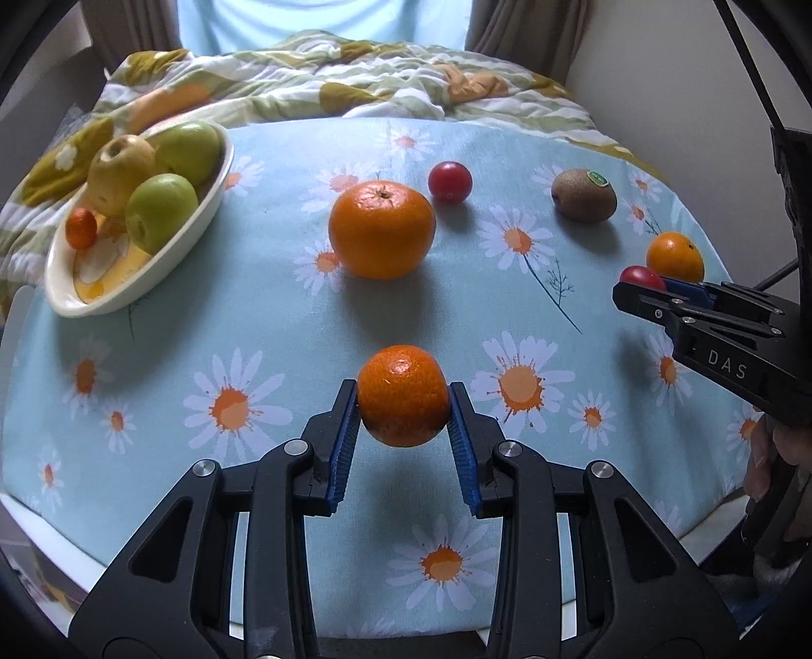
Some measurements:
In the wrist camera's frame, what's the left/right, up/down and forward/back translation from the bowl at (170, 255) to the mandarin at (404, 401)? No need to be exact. 5 inches right, then 2 inches down, then 2 inches back
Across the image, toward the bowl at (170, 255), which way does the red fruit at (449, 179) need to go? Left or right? left
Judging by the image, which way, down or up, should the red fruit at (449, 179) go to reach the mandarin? down
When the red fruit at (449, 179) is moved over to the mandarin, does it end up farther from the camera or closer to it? closer
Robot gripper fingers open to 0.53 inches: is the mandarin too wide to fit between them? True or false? true
